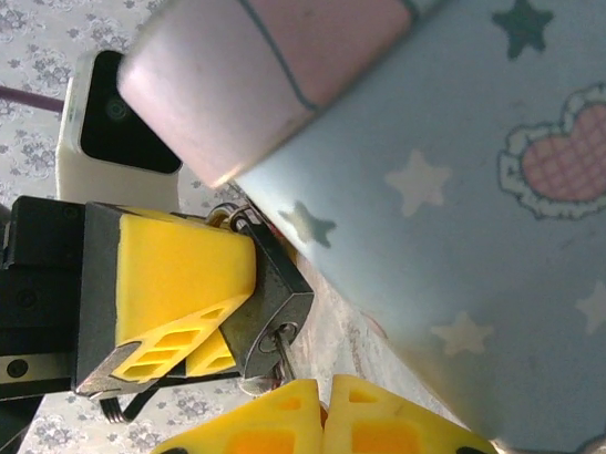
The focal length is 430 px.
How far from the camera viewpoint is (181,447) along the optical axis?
64 millimetres

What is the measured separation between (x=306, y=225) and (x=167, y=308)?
5.8cm

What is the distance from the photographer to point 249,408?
0.08 m

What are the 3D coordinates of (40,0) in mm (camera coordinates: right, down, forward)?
(-355, -306, 599)

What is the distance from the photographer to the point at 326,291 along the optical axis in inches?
16.40

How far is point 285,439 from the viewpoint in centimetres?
6.9

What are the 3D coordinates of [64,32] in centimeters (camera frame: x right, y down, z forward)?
(-32.8, -26.8, 60.8)

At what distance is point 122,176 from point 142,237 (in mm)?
77

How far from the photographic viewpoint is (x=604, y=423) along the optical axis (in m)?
0.06

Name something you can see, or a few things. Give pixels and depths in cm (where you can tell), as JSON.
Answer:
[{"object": "pastel tin", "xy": [459, 192]}, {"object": "tiny dark padlock", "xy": [275, 297], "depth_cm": 10.4}, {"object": "thin metal key", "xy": [284, 358], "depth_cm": 11.6}]

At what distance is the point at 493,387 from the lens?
0.07 m

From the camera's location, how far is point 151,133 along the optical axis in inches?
7.08

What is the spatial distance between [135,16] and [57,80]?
5.59 inches

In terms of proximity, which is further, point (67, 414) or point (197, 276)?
point (67, 414)

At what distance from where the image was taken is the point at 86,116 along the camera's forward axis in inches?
6.41

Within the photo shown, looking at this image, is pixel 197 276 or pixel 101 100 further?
pixel 101 100

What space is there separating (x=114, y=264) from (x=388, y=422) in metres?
0.08

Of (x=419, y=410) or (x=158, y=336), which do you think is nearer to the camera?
(x=419, y=410)
